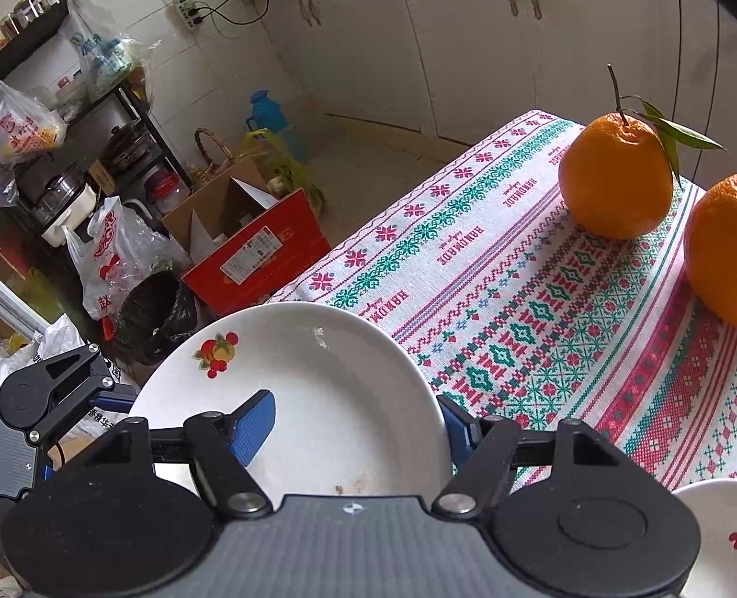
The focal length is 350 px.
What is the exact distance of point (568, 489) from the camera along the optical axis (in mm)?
55

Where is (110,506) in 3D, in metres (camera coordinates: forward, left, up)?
(0.043, 0.046, -0.037)

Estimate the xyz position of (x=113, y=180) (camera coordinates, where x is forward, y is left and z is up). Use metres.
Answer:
(1.029, 0.939, 0.459)

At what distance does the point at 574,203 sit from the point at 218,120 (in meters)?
1.607

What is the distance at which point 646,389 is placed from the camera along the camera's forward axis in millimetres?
138

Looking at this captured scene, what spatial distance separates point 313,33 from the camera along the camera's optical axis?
1104 millimetres

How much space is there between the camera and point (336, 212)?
119.5cm

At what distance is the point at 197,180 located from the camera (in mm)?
1041

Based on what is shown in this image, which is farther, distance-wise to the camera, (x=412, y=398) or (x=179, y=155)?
(x=179, y=155)

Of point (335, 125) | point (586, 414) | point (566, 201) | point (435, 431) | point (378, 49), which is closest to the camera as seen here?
point (435, 431)

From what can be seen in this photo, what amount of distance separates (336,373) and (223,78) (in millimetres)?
1626

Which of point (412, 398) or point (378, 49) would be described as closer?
point (412, 398)

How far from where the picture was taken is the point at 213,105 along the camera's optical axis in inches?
51.74

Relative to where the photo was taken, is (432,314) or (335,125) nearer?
(432,314)

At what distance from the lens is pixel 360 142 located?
4.747 feet

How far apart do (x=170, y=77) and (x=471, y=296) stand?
1583mm

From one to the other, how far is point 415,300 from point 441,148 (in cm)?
112.4

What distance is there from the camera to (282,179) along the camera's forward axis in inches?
42.85

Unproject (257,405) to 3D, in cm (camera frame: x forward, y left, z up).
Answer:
(12.0, 4.0, -3.8)

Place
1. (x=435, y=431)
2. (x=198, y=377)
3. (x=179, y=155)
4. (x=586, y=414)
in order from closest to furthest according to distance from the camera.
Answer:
1. (x=435, y=431)
2. (x=586, y=414)
3. (x=198, y=377)
4. (x=179, y=155)

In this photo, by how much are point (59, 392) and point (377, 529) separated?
21.7 cm

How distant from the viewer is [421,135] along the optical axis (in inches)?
46.75

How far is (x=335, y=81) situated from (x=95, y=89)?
0.933 m
